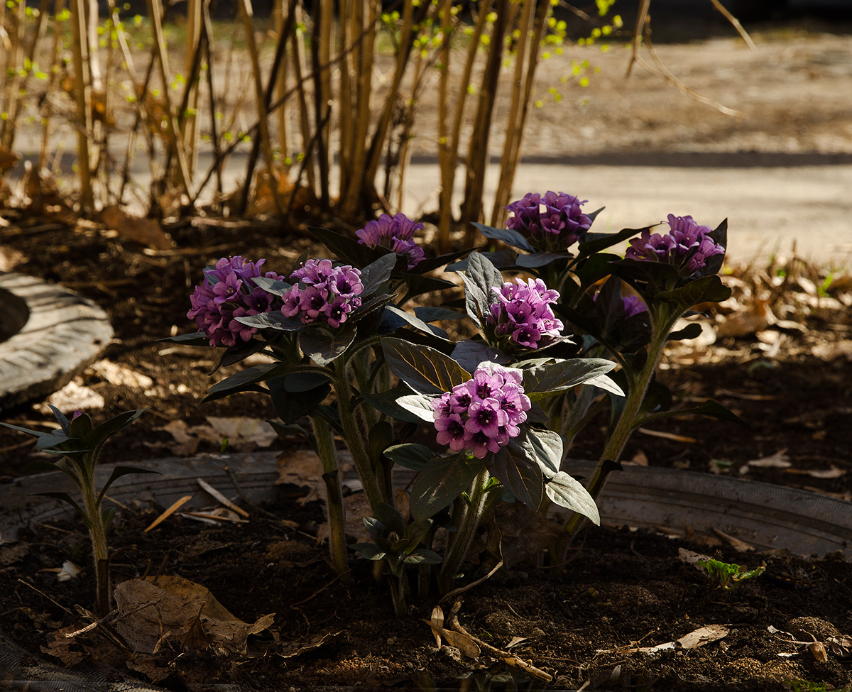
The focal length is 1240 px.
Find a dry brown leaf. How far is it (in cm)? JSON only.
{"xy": [179, 616], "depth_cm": 76.3}
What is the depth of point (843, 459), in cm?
126.8
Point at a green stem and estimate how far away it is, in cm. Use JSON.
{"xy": [627, 412], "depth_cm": 82.0}
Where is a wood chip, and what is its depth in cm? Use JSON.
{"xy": [221, 497], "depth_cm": 97.2}
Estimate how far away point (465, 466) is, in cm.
68.4
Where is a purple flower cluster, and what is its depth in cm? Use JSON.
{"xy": [481, 411], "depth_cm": 65.1}
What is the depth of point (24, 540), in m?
0.881
